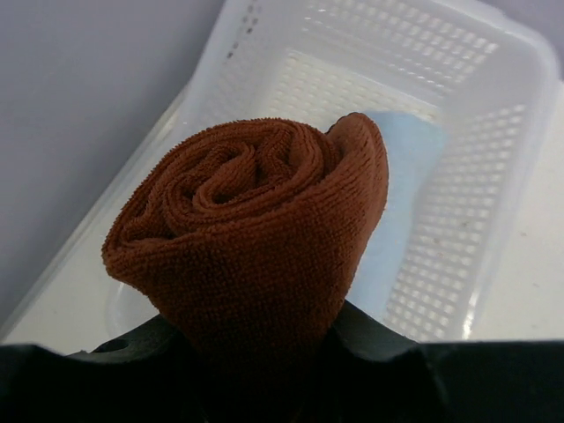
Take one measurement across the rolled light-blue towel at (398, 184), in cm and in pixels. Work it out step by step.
Actual size ≈ 17.2 cm
Opposite edges: (387, 300), (405, 113)
Apparent size = sqrt((405 - 387)^2 + (300 - 113)^2) = 188 px
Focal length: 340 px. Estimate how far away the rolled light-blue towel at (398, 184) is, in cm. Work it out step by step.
Distance from the camera = focal length * actual size / apparent size = 340 * 17.2 / 188 = 31.1 cm
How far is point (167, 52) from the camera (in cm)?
31.5
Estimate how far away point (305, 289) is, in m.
0.07
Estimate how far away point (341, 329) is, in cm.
8.2
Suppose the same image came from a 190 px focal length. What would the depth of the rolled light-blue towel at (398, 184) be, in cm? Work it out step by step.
Distance from the camera = focal length * actual size / apparent size = 190 * 17.2 / 188 = 17.4 cm
